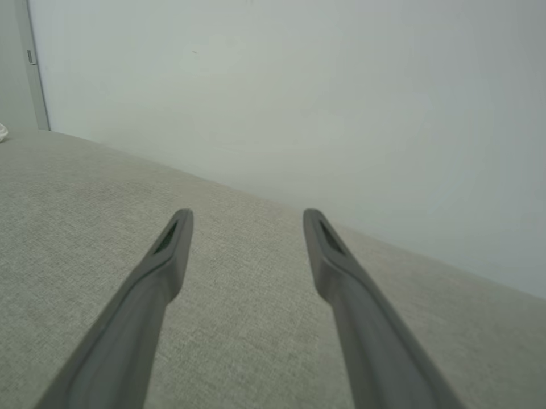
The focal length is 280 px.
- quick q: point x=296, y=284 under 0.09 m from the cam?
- no
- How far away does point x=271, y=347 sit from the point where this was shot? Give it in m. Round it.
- 0.16 m
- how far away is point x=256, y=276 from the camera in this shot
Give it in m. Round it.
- 0.21 m
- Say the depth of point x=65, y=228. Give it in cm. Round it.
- 22 cm
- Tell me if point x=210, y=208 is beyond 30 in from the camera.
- no
